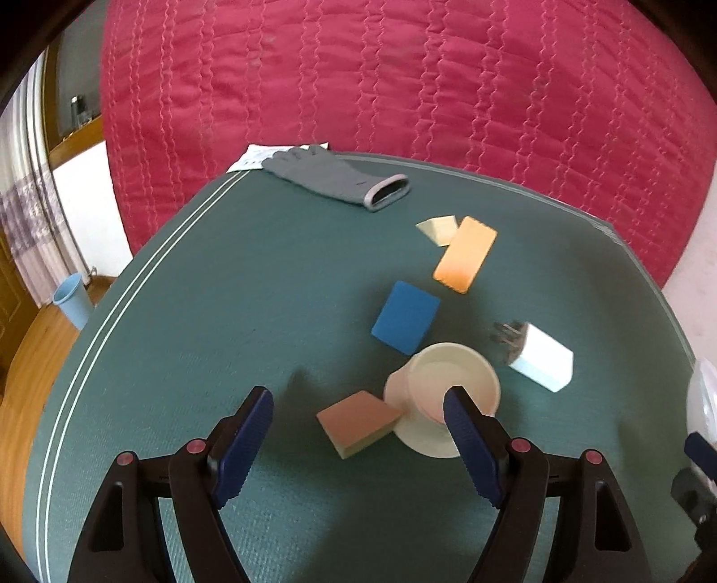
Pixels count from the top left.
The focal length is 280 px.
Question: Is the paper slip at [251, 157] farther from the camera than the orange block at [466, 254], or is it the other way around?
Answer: The paper slip.

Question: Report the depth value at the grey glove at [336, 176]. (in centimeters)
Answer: 29.3 cm.

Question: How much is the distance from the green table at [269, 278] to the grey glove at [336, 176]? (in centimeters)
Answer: 16.7 cm.

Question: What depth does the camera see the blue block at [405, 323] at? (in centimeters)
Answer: 16.4 cm.

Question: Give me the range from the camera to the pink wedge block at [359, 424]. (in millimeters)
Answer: 124 mm.

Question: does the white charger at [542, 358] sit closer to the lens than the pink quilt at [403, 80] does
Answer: Yep.

